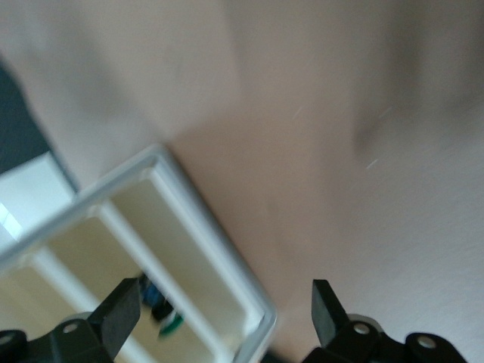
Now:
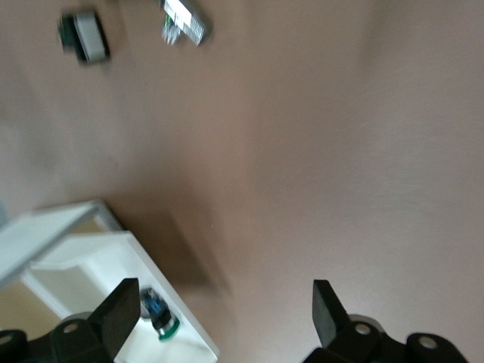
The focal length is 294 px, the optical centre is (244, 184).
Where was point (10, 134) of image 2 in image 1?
[57, 67]
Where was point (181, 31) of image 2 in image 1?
out of view
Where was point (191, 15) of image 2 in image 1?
out of view
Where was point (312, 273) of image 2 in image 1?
out of view
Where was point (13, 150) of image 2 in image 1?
[66, 95]
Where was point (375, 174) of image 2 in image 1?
out of view
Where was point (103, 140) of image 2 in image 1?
[155, 14]
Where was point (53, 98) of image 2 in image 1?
out of view
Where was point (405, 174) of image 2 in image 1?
out of view
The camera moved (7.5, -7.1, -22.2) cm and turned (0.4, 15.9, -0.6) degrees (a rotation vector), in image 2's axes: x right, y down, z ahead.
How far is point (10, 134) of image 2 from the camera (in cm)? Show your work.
In image 1: (57, 67)
Lens distortion: small
With the camera's turn undone = (57, 67) rotated by (-0.4, -15.9, 0.6) degrees = (-84, 35)
Parallax in y = 35 - 134 = -99 px
Pixels from centre = 35 - 184 = -149 px
Depth = (focal length * move down - pixels from centre * move ahead) / parallax = (294 * (-7.1) - (-149) * (-22.2)) / (-99) = (-2087.4 - 3307.8) / (-99) = -5395.2 / (-99) = 54.5 cm
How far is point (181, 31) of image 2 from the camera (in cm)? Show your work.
In image 1: out of view, so can't triangulate
Depth by eye: about 26.9 cm
